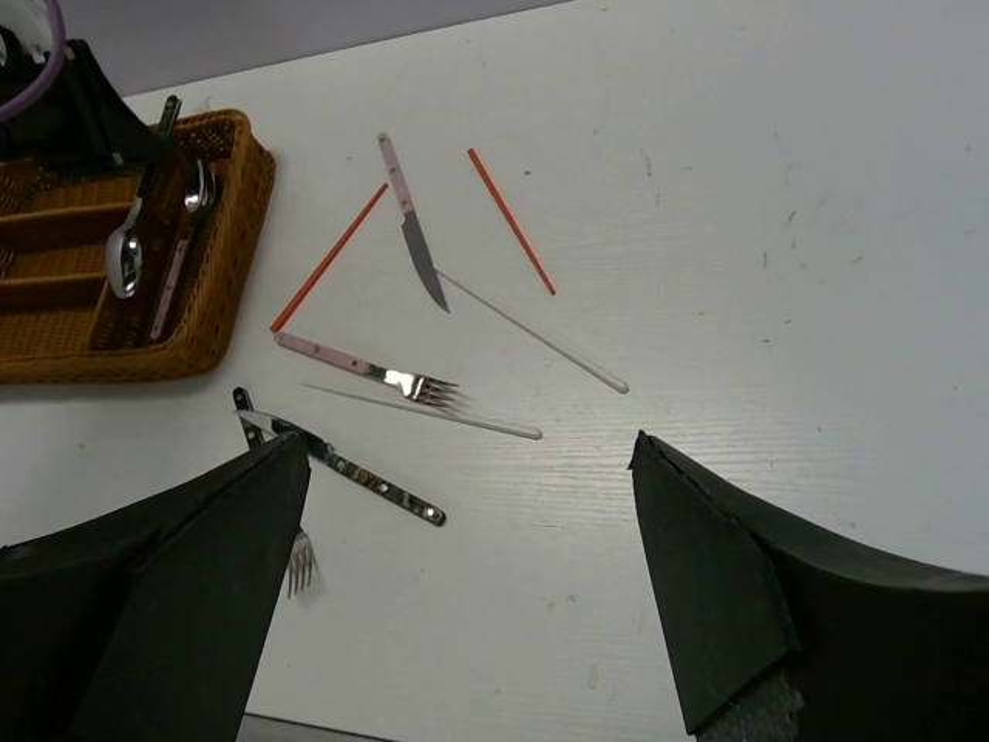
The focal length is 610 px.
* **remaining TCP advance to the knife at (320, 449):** 202 millimeters
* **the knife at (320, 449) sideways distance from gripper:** 146 millimeters left
